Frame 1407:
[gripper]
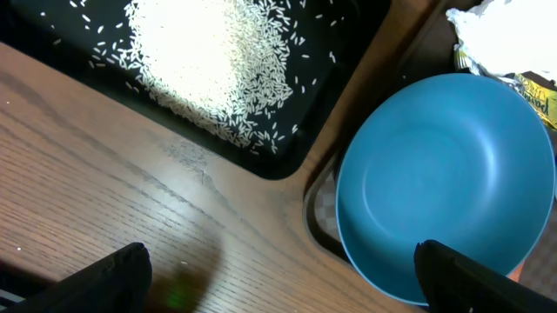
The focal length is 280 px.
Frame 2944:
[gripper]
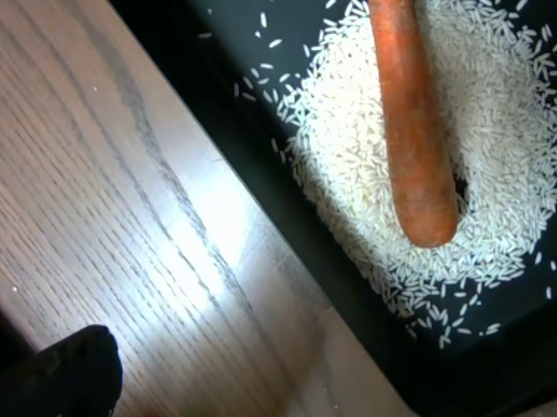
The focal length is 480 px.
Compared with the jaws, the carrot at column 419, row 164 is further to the right in the image.
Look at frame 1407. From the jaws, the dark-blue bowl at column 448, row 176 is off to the right as seen in the photo.
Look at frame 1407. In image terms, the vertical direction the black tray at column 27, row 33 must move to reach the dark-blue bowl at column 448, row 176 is down.
